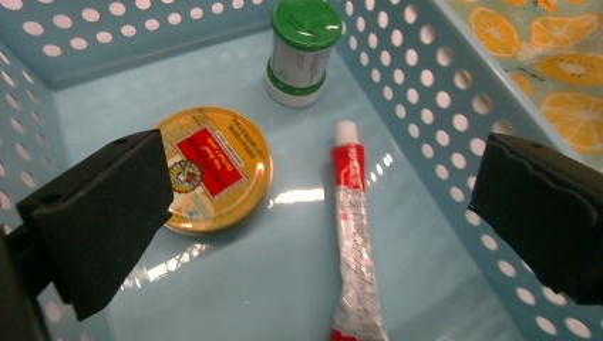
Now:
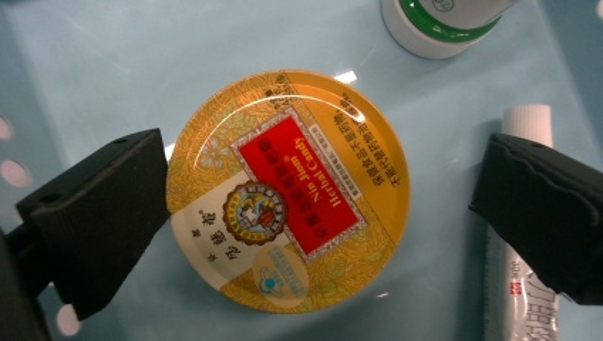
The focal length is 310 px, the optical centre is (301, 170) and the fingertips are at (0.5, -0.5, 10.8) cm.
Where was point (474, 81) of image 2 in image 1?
[322, 118]
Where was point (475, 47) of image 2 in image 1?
[321, 100]
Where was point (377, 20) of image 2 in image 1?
[263, 90]
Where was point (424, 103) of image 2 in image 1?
[293, 130]
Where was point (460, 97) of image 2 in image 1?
[314, 126]
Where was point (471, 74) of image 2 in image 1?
[320, 114]
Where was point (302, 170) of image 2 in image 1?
[211, 153]
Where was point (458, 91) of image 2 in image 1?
[314, 123]
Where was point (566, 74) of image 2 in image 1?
[375, 112]
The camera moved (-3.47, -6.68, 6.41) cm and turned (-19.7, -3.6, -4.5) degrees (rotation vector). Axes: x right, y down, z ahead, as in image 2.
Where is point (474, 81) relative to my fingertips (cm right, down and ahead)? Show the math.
Same point in image 1: (322, 118)
Lens distortion: small
With the camera's turn undone = (322, 118) rotated by (19.7, 3.6, 4.5) degrees = (355, -1)
Disparity in x = 355 - 474 = -119 px
Pixels from centre = 355 - 301 = 54 px
Depth = (focal length * move right - pixels from centre * move ahead) / disparity = (310 * (-3.47) - 54 * 6.41) / (-119) = (-1075.7 - 346.14) / (-119) = -1421.84 / (-119) = 11.9 cm
Right of the camera = (x - centre x) * depth / focal length = (474 - 301) * 11.9 / 310 = 6.6 cm
Down from the camera = (y - centre y) * depth / focal length = (81 - 170) * 11.9 / 310 = -3.4 cm
From the fingertips = (right, down, depth) - fingertips = (6.6, -3.4, 11.9) - (0.5, -0.5, 10.8) = (6.1, -2.9, 1.1) cm
If I closed now, would that point be between the fingertips? no
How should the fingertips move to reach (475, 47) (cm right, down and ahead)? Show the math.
Same point in image 1: (321, 100)
Lens distortion: small
With the camera's turn undone = (321, 100) rotated by (19.7, 3.6, 4.5) degrees = (357, -25)
Disparity in x = 357 - 475 = -118 px
Pixels from centre = 357 - 301 = 56 px
Depth = (focal length * move right - pixels from centre * move ahead) / disparity = (310 * (-3.47) - 56 * 6.41) / (-118) = (-1075.7 - 358.96) / (-118) = -1434.66 / (-118) = 12.2 cm
Right of the camera = (x - centre x) * depth / focal length = (475 - 301) * 12.2 / 310 = 6.8 cm
Down from the camera = (y - centre y) * depth / focal length = (47 - 170) * 12.2 / 310 = -4.8 cm
From the fingertips = (right, down, depth) - fingertips = (6.8, -4.8, 12.2) - (0.5, -0.5, 10.8) = (6.3, -4.3, 1.4) cm
If I closed now, would that point be between the fingertips? no
